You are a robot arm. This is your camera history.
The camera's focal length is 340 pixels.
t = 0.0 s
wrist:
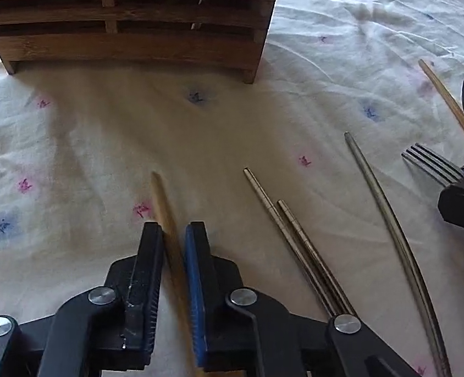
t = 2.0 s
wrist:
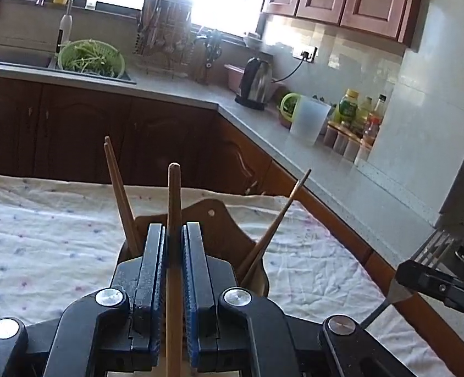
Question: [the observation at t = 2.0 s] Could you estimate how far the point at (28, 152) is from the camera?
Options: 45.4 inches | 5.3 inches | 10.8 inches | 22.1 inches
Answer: 45.4 inches

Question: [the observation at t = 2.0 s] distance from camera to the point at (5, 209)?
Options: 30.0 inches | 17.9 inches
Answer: 17.9 inches

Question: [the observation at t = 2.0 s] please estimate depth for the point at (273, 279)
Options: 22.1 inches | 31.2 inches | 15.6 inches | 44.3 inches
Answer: 22.1 inches

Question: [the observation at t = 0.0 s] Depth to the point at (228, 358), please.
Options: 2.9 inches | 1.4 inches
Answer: 2.9 inches

